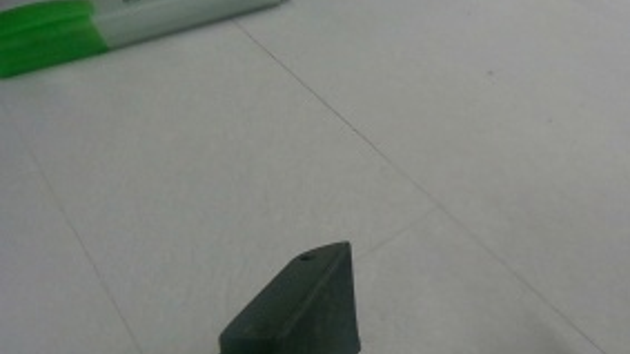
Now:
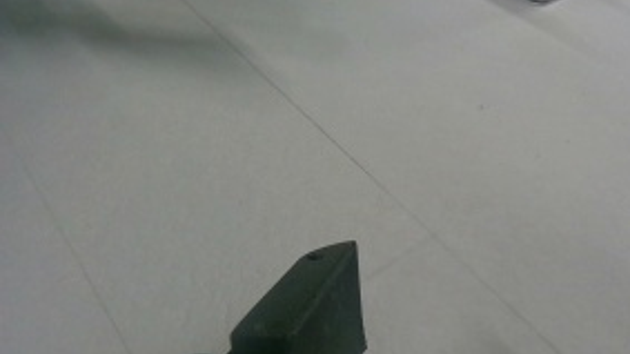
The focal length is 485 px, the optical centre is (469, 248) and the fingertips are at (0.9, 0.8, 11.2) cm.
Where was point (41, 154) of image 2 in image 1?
[42, 134]
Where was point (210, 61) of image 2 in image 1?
[210, 36]
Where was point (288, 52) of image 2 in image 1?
[289, 25]
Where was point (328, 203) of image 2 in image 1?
[330, 176]
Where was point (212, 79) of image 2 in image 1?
[212, 54]
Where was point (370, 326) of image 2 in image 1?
[373, 301]
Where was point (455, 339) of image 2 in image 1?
[461, 312]
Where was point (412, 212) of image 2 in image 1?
[417, 182]
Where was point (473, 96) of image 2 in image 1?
[480, 62]
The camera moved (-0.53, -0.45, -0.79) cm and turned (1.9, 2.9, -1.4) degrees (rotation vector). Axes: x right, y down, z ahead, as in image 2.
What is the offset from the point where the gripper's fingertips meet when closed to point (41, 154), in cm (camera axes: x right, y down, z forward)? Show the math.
Match in image 1: (42, 134)
Lens distortion: small
Corrected for the turn = (42, 134) rotated by (-1.9, -2.9, 1.4) degrees = (3, 135)
Shift in x = 3 - 41 = -38 px
Pixels from centre = 3 - 469 = -466 px
Depth = (focal length * move right - pixels from centre * move ahead) / shift = (485 * (-0.53) - (-466) * (-0.79)) / (-38) = (-257.05 - 368.14) / (-38) = -625.19 / (-38) = 16.5 cm
Right of the camera ≈ -14.8 cm
Down from the camera ≈ -3.2 cm
Offset = (right, down, depth) - fingertips = (-14.8, -3.2, 16.5) - (0.9, 0.8, 11.2) = (-15.7, -4.0, 5.3) cm
Is that point where the fingertips would close? no
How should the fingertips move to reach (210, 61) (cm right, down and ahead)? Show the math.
Match in image 1: (210, 36)
Lens distortion: small
Corrected for the turn = (210, 36) rotated by (-1.9, -2.9, 1.4) degrees = (187, 43)
Shift in x = 187 - 210 = -23 px
Pixels from centre = 187 - 469 = -282 px
Depth = (focal length * move right - pixels from centre * move ahead) / shift = (485 * (-0.53) - (-282) * (-0.79)) / (-23) = (-257.05 - 222.78) / (-23) = -479.83 / (-23) = 20.9 cm
Right of the camera ≈ -11.3 cm
Down from the camera ≈ -8.2 cm
Offset = (right, down, depth) - fingertips = (-11.3, -8.2, 20.9) - (0.9, 0.8, 11.2) = (-12.2, -9.0, 9.7) cm
Is that point where the fingertips would close? no
